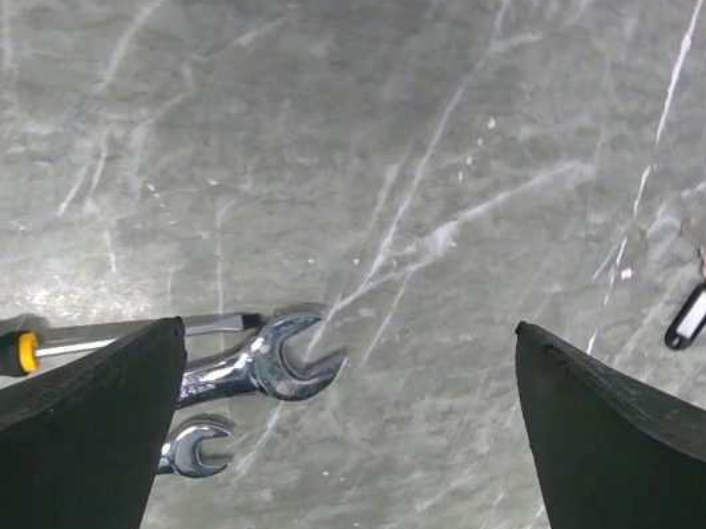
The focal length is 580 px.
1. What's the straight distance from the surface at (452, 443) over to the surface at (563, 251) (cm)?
12.9
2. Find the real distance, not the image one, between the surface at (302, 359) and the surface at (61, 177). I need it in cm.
14.0
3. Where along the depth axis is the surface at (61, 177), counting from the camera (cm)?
24.5
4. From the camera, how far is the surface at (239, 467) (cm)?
31.0
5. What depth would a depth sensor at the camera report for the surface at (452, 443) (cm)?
33.9
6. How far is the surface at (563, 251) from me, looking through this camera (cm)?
31.6
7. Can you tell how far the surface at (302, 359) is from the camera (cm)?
29.7
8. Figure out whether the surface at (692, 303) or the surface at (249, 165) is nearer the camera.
surface at (249, 165)
